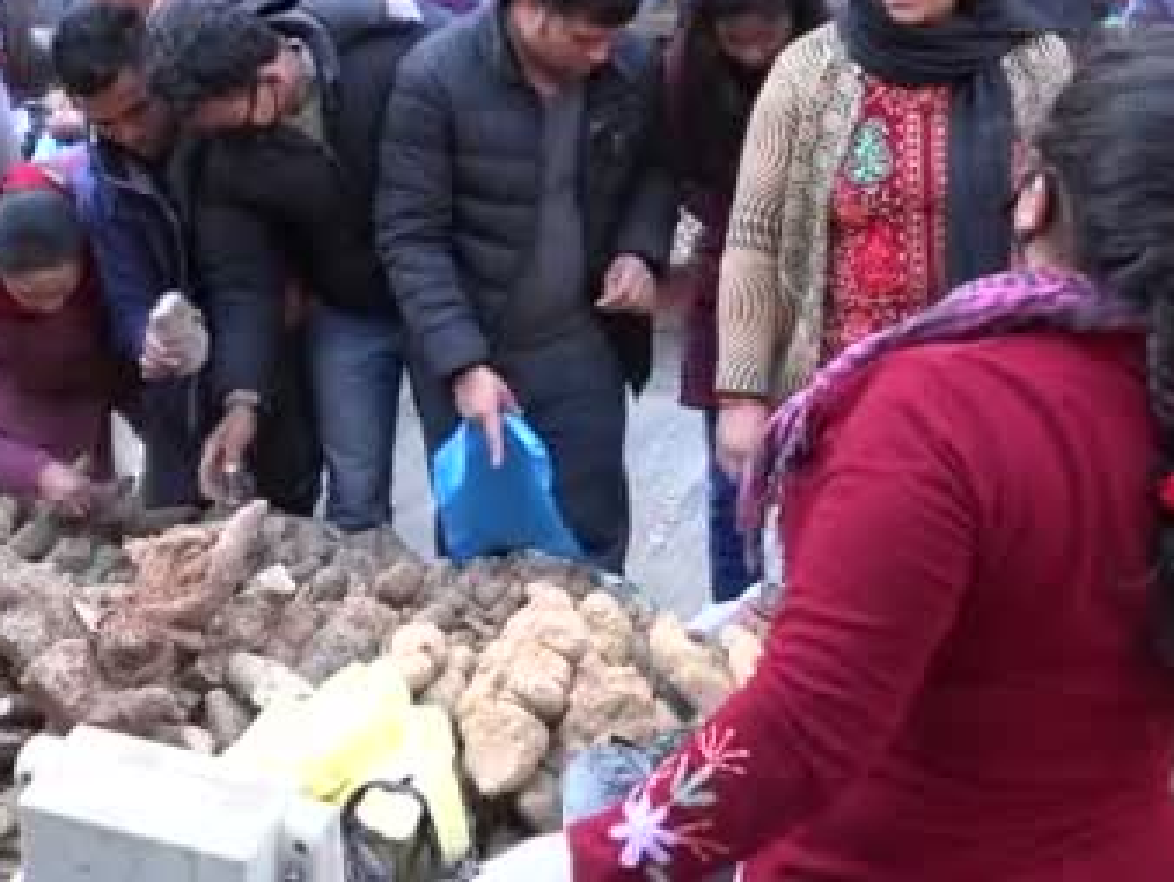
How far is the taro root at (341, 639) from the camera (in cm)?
254.7
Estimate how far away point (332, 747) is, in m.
2.12
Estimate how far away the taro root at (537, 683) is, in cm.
230.2
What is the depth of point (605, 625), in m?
2.50
